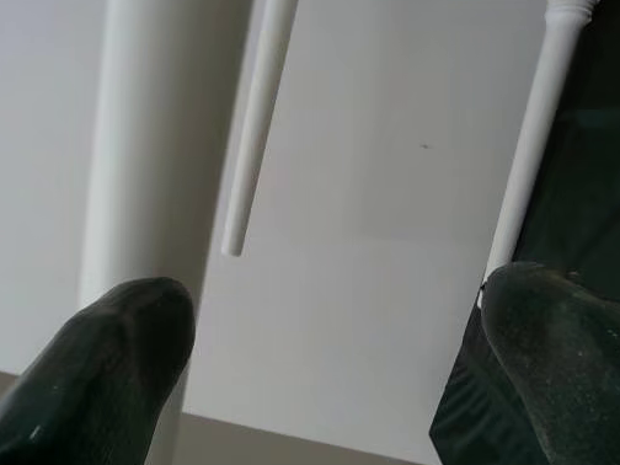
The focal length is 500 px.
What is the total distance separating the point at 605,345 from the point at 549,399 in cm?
1.6

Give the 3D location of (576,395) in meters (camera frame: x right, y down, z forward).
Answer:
(0.039, 0.024, 0.075)

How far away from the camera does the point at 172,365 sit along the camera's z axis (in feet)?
0.301

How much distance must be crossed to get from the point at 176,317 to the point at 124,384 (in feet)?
0.078

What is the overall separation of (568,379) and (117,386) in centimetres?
6.6

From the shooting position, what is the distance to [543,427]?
0.083 m

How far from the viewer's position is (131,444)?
7.4 centimetres

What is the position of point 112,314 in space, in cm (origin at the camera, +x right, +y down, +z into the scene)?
(-3.0, 1.2, 7.6)

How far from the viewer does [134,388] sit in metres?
0.074

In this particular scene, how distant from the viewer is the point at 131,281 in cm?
9.4

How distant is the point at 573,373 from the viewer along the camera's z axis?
0.248 feet

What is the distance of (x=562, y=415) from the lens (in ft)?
0.256

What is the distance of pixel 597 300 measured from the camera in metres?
0.079

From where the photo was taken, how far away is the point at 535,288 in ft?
0.294

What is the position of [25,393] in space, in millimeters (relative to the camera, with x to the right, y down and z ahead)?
(-35, 20, 60)
